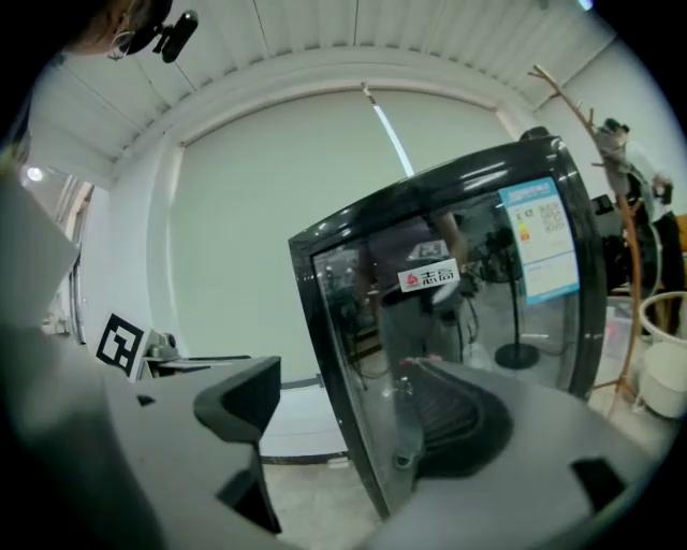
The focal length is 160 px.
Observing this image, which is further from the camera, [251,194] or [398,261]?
[251,194]

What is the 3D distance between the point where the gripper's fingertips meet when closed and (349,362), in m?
0.13

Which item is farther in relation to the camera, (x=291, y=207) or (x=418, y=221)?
(x=291, y=207)

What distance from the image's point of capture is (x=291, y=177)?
2.892 feet

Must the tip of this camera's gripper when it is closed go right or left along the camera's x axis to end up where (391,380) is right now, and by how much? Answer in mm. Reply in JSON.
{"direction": "right", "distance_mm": 54}

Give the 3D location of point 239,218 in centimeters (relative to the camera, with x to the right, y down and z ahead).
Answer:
(-65.3, -36.8, 86.5)

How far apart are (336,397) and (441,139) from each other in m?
1.64

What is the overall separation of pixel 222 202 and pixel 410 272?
1231 millimetres

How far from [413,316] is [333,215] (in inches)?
5.98

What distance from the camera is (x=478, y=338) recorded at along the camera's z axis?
0.13 meters

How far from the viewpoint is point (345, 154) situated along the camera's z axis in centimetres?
89.5

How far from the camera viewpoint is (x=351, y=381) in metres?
0.22

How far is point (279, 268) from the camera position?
34.18 inches

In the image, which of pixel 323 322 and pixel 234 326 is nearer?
pixel 323 322

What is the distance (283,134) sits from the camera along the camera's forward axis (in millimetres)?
888

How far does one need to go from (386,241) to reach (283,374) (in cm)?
101.4

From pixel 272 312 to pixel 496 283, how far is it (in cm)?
94.5

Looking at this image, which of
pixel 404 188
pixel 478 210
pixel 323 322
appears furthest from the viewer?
pixel 323 322

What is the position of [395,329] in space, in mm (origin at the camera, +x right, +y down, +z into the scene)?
(55, 57, 171)

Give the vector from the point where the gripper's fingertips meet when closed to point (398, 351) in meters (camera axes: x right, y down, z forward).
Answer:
(0.060, 0.021, 0.044)

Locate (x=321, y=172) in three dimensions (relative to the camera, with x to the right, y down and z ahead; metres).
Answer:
(-0.148, -0.650, 0.888)

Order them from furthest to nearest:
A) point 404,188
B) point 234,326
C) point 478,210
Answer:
point 234,326 > point 404,188 > point 478,210

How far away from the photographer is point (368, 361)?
171mm

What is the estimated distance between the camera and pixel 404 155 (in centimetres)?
90.5

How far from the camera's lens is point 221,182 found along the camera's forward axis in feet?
2.85

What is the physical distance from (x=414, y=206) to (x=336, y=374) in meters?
0.25

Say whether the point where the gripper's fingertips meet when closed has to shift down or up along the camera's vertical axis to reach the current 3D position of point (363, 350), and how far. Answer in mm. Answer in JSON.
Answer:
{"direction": "down", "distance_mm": 42}
